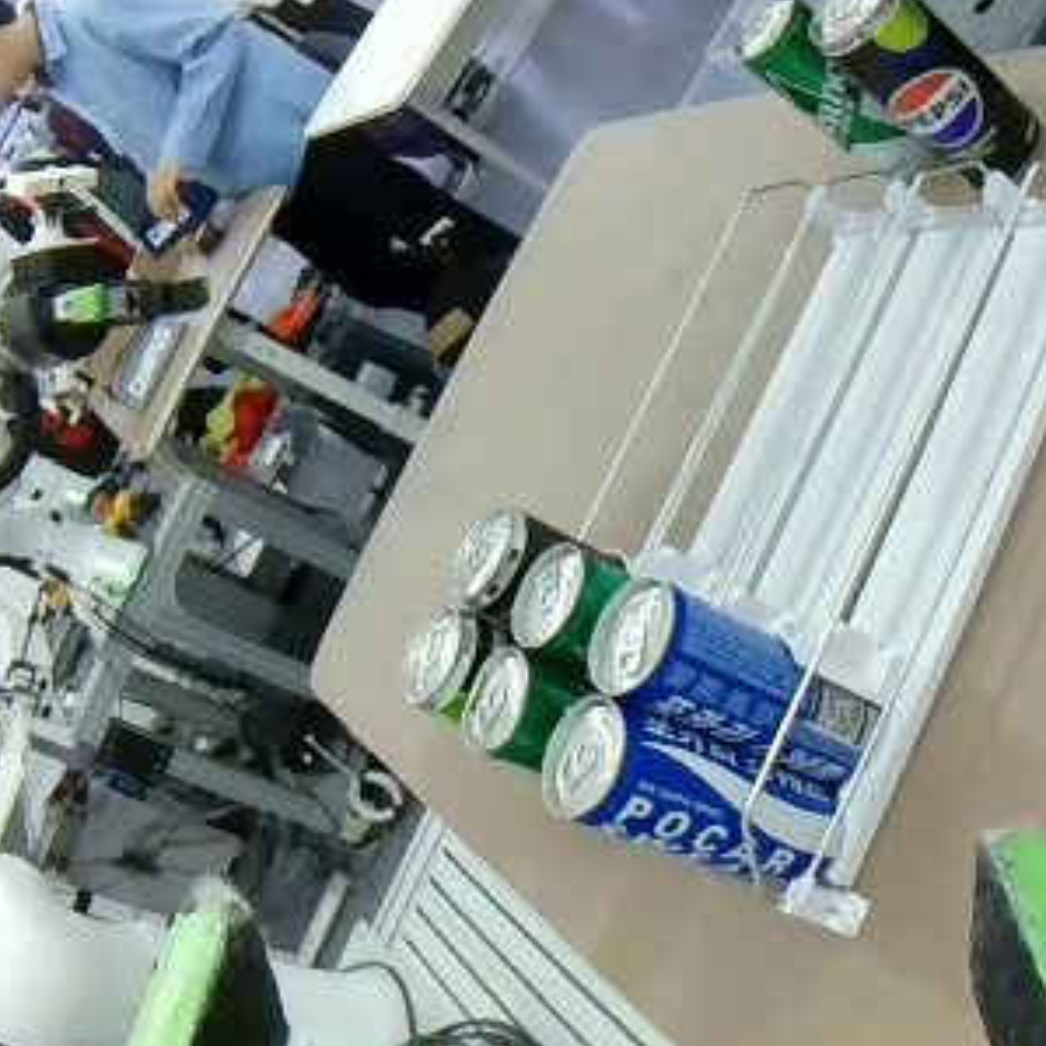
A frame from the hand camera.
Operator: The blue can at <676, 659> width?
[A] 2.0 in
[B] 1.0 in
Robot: A
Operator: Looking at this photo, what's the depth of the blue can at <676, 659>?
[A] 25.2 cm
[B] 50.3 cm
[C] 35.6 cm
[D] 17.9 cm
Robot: B
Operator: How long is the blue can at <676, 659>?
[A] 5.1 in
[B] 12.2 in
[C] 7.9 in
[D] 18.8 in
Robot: A
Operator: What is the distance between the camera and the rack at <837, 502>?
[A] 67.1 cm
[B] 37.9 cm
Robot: A
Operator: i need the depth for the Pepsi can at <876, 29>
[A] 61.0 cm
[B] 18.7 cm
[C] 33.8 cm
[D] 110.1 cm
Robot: A
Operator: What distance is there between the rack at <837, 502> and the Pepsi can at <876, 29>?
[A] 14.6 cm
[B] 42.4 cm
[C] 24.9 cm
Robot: C
